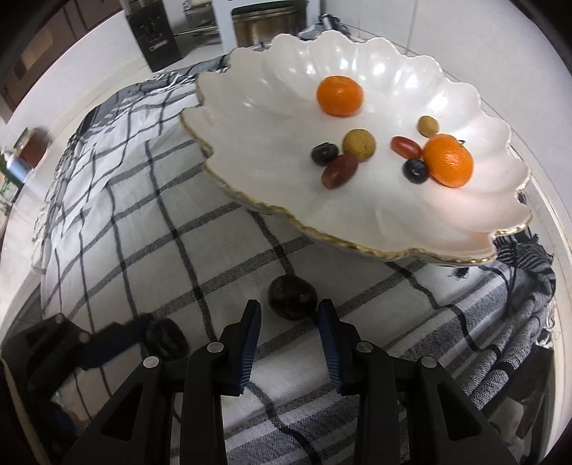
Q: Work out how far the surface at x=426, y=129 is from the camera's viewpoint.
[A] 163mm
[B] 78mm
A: [A]
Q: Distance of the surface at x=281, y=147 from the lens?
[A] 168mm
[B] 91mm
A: [A]
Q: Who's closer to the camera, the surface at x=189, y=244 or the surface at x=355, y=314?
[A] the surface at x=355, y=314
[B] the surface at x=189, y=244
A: [A]
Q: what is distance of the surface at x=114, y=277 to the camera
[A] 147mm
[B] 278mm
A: [A]
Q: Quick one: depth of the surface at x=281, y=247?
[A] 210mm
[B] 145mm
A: [B]
